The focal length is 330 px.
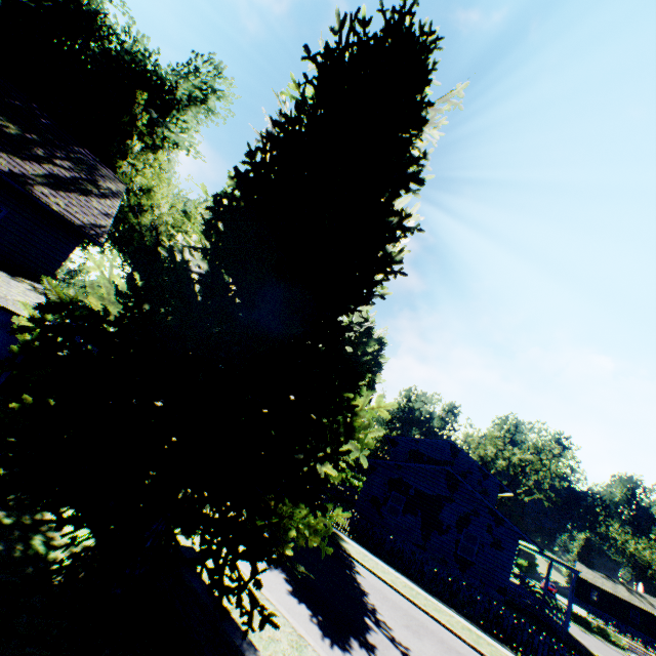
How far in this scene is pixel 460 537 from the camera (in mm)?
21594

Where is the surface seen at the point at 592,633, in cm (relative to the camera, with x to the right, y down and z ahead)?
(2572, 2970, 3184)

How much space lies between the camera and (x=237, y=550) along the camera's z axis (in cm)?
643

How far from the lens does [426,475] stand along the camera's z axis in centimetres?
2367

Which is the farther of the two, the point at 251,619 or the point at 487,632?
the point at 487,632

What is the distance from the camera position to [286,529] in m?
6.37

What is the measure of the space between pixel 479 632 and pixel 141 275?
55964 millimetres

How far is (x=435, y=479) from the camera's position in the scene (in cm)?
2344

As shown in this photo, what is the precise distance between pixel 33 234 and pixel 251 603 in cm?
1356

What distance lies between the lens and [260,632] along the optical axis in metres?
6.75

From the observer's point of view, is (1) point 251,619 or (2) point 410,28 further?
(2) point 410,28

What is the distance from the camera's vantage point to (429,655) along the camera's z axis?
387 inches

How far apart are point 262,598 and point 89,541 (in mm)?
4217

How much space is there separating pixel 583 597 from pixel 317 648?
76.3m

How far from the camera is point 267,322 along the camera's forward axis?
18.6 ft

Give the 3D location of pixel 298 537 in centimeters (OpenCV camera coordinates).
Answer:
(-55, 391, 612)

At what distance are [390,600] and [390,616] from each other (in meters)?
1.81

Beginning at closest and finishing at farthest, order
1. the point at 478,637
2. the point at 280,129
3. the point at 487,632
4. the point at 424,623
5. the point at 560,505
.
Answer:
the point at 280,129 → the point at 424,623 → the point at 478,637 → the point at 487,632 → the point at 560,505

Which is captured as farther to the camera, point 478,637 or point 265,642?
point 478,637

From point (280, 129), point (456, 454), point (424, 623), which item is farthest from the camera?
point (456, 454)

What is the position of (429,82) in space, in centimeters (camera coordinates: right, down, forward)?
(276, -664, 888)

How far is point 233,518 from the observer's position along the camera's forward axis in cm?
647

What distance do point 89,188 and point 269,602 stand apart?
56.0 ft
